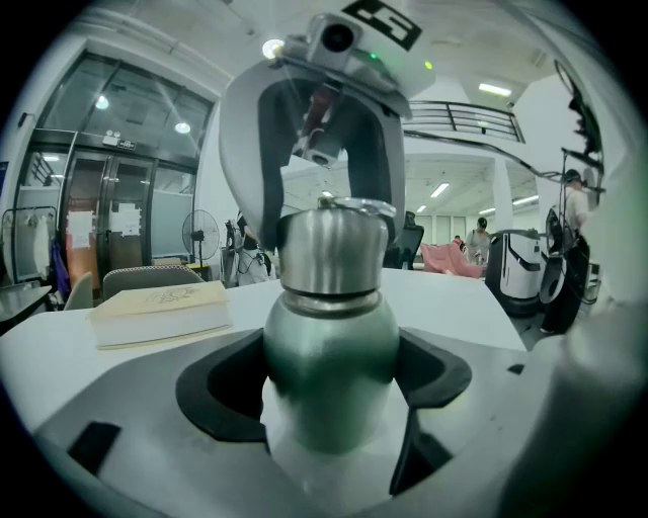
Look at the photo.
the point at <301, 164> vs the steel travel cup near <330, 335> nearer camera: steel travel cup near <330, 335>
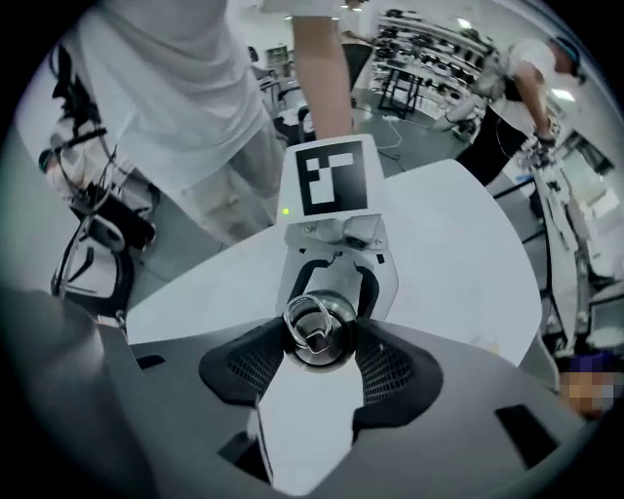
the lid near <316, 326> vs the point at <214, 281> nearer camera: lid near <316, 326>
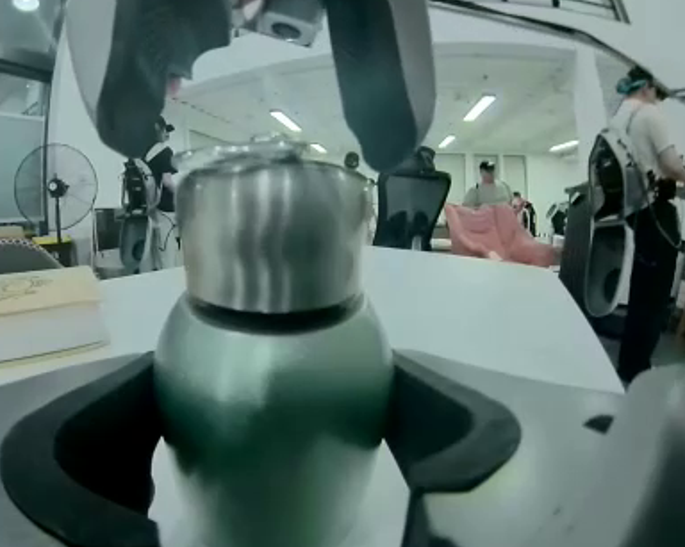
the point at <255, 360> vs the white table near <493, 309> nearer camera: point at <255, 360>
